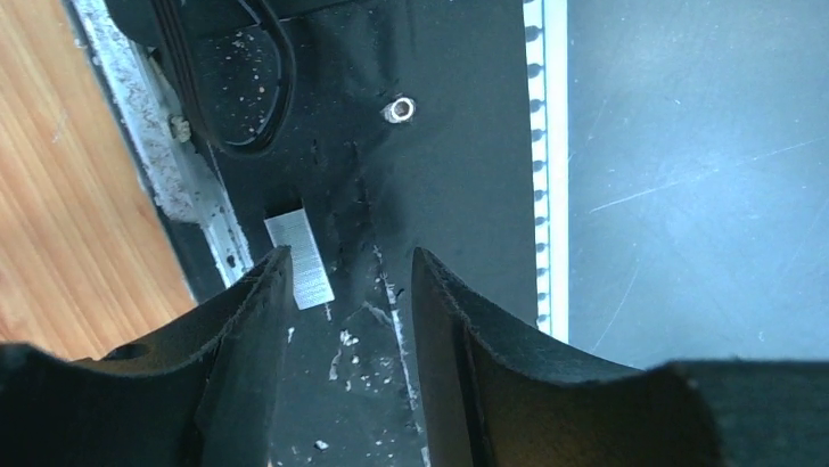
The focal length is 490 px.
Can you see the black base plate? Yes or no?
Yes
